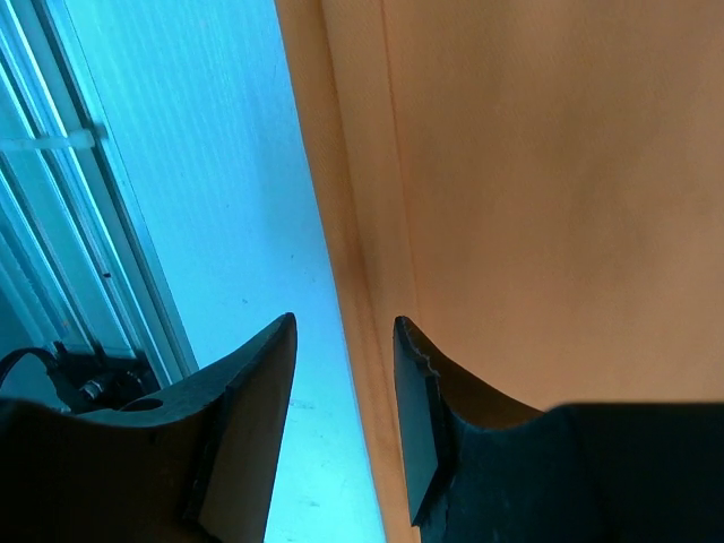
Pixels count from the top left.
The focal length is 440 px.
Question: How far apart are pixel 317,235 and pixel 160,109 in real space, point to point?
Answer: Around 7.7 centimeters.

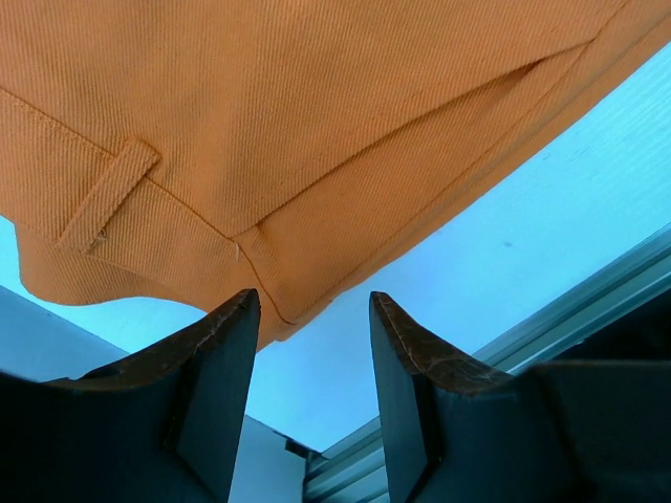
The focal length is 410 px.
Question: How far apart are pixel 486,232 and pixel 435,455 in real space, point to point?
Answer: Around 15.7 centimeters.

